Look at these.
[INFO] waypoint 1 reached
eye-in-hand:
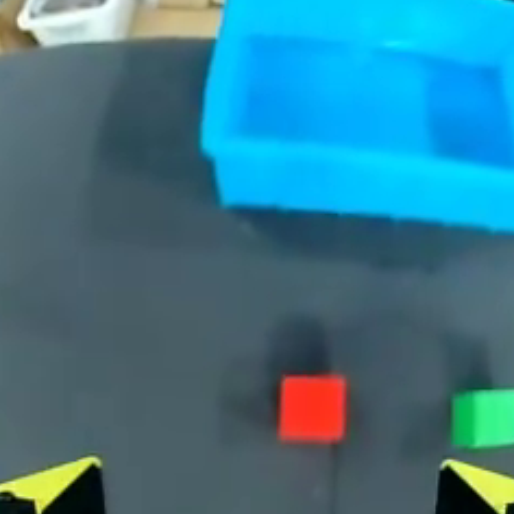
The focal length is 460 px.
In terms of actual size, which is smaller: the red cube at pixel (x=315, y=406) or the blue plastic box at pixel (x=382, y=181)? the red cube
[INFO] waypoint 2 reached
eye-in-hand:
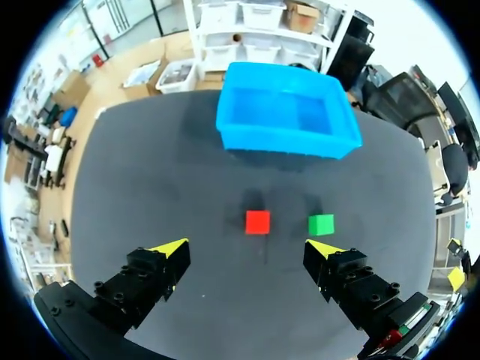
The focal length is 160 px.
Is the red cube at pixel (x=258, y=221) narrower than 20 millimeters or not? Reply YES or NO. NO
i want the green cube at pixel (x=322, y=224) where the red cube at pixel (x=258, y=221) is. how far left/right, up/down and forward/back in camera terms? 94 millimeters to the left / 9 millimeters up / 2 millimeters back
